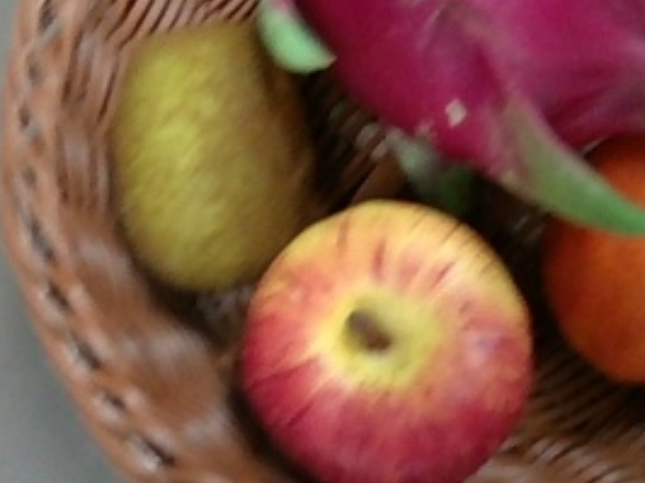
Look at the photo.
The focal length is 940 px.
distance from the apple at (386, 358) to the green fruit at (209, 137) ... 67 mm
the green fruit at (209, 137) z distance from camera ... 223 mm
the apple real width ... 67 mm
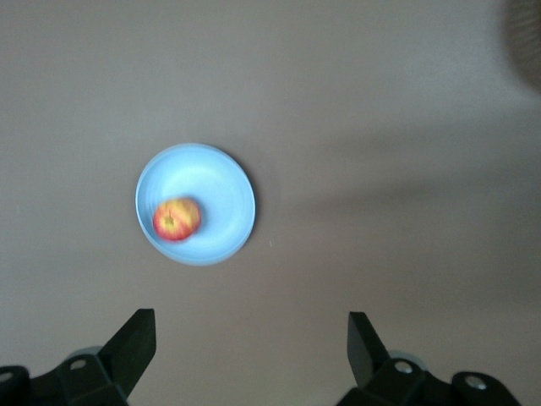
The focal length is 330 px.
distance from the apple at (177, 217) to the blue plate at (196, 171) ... 88 mm
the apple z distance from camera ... 505 mm
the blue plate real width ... 200 mm
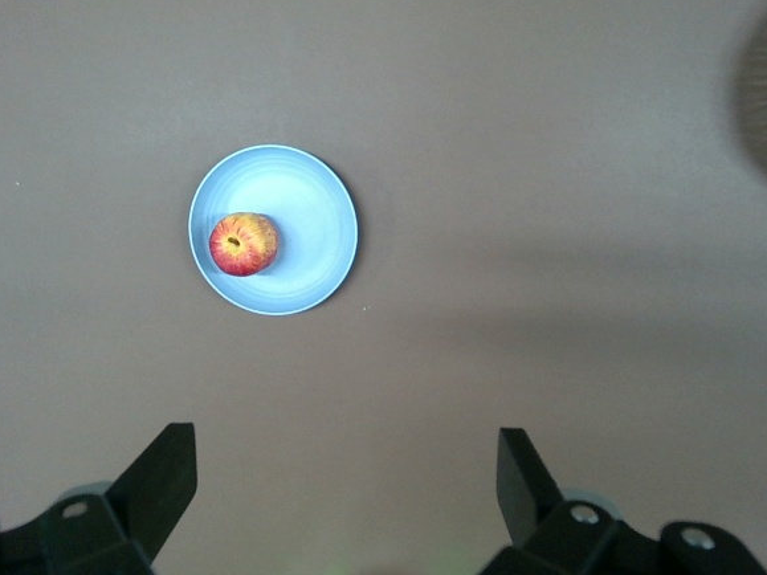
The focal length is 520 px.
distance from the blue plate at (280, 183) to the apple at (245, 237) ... 86 mm
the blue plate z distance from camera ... 608 mm
